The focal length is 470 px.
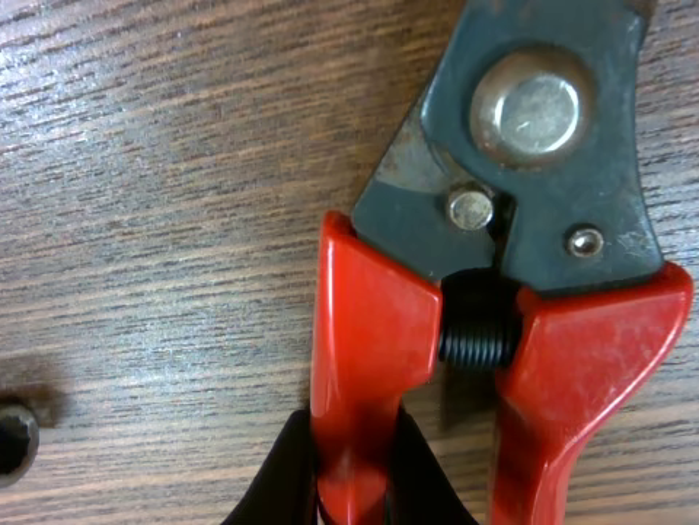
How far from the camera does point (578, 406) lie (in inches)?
2.88

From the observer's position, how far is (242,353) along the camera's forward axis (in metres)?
0.090

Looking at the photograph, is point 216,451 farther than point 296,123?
Yes

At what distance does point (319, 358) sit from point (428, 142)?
3.7 centimetres

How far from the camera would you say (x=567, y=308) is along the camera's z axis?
6.8cm

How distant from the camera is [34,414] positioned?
0.102m

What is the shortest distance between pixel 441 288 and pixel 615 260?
25mm

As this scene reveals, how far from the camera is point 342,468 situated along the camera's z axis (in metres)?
0.080

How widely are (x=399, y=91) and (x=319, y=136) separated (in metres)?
0.013

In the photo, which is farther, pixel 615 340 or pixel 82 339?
pixel 82 339

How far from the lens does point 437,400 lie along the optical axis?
0.092m

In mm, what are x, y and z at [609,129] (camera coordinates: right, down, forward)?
(33, -17, 60)

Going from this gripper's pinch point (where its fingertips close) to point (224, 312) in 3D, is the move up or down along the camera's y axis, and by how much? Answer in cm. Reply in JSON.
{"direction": "up", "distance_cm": 2.5}

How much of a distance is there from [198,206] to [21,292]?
40mm

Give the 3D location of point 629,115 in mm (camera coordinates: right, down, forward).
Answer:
(35, -18, 59)

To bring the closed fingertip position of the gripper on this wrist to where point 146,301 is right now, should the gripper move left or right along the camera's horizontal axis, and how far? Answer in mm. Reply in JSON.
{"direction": "left", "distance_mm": 37}

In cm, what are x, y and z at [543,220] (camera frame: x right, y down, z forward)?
(2.7, -0.6, 6.6)

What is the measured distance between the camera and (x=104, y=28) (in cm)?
6.5

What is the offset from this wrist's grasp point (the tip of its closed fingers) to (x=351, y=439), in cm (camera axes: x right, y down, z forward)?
(0.0, -0.5, -1.7)

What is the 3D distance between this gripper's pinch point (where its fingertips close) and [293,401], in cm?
1.3

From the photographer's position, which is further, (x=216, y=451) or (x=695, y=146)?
(x=216, y=451)

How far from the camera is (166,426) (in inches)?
3.98

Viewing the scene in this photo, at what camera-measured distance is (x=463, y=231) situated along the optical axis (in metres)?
0.068

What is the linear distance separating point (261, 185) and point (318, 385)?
3.3 centimetres

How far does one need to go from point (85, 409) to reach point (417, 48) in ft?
0.315
